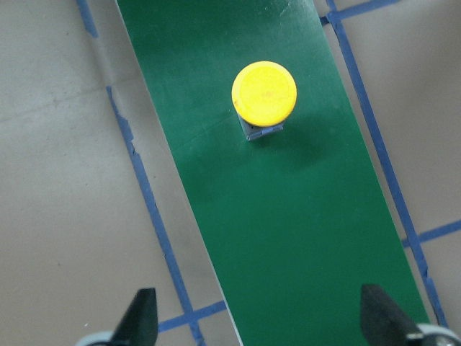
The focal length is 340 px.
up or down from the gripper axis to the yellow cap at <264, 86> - up
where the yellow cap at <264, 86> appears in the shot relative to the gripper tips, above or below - above
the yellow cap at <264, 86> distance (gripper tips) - 128 mm
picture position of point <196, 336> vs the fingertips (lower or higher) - lower
